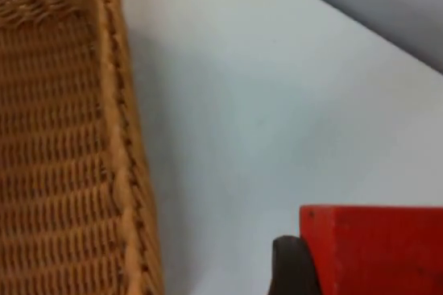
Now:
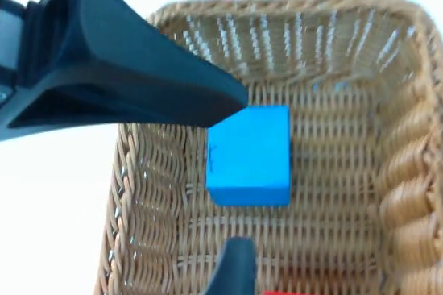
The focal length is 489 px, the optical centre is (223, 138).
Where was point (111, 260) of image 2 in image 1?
out of view
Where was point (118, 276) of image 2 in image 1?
out of view
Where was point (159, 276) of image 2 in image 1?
out of view
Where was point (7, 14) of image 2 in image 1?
out of view
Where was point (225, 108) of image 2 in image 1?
moved
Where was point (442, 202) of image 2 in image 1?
[114, 102]
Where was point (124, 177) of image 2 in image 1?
out of view
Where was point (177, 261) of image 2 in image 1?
out of view
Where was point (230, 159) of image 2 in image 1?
out of view
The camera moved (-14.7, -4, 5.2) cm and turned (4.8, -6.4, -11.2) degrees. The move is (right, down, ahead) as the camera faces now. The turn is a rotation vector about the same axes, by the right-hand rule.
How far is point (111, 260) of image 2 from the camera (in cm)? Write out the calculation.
In image 1: out of view, so can't triangulate
Depth by eye ≈ 27.3 cm
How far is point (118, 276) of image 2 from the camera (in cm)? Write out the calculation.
In image 1: out of view, so can't triangulate
Depth by eye ≈ 26.8 cm
